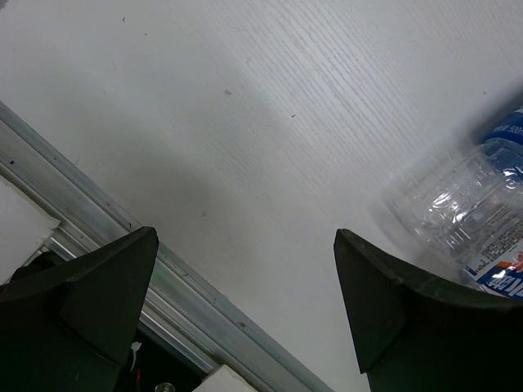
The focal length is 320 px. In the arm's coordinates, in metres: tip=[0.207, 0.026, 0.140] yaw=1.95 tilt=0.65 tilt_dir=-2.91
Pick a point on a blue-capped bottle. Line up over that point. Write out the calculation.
Blue-capped bottle: at (469, 216)
Going straight down, the gripper lands at: (233, 181)
Offset right in the image ~ 0.218 m
Offset up in the image ~ -0.036 m
Image right, in the arm's axes = (cos(yaw), sin(yaw)) = (cos(1.95), sin(1.95)) = (-0.370, 0.929)
Image up, in the arm's axes = (-sin(yaw), cos(yaw)) = (-0.929, -0.370)
Move = offset right * image right + offset up * image up = 0.218 * (-0.370, 0.929) + (-0.036) * (-0.929, -0.370) = (-0.047, 0.216) m
Goal = tip + move = (0.207, 0.026) + (-0.047, 0.216) = (0.160, 0.242) m
Length of the move = sqrt((-0.047)**2 + 0.216**2) = 0.221 m
Lined up before the move (within 0.02 m)? 0.221 >= 0.02, so no
